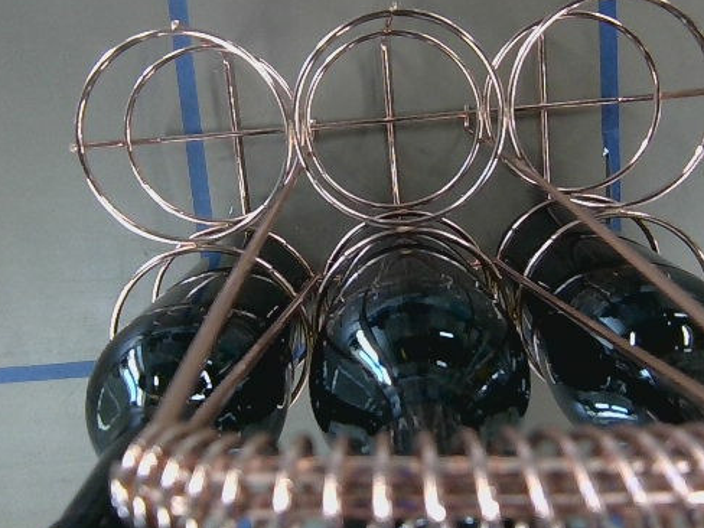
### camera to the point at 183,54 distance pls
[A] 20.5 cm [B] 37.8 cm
B

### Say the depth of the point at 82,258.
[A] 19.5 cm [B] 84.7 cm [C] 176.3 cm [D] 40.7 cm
D

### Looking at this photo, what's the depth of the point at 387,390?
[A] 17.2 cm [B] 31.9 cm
A

